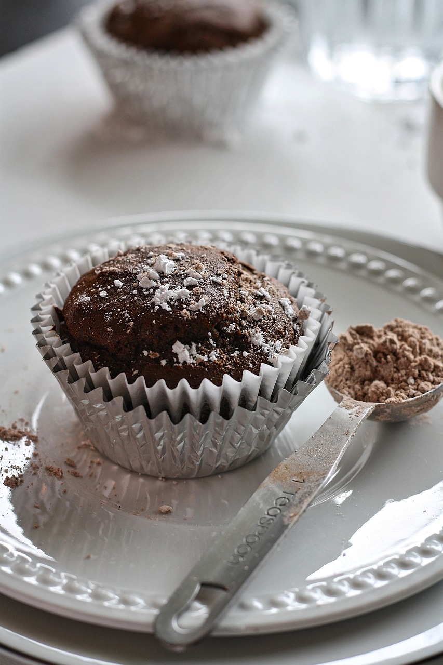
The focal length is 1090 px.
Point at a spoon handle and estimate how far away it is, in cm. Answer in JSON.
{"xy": [256, 529], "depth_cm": 25.7}
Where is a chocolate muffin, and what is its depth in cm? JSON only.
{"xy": [179, 316], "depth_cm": 29.0}
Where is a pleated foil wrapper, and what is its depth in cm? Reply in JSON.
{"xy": [185, 408], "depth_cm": 28.8}
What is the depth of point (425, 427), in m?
0.304
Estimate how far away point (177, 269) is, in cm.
30.0
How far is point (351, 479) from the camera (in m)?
0.289
